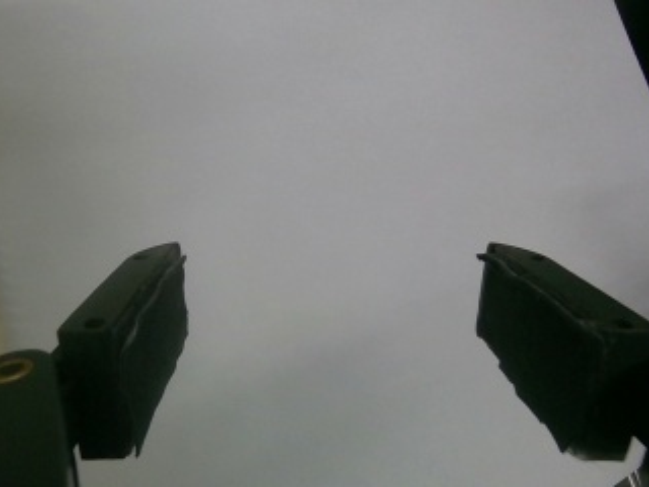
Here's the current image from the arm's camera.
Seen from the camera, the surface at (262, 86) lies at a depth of 31.9 cm.
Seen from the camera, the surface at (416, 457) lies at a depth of 31.2 cm.
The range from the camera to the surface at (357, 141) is 34.5 cm.
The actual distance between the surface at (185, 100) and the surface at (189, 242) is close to 9.8 cm.
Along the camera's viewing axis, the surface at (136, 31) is 28.6 cm out.
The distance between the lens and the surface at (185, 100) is 29.2 cm.
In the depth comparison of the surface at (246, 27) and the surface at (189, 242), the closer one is the surface at (189, 242).
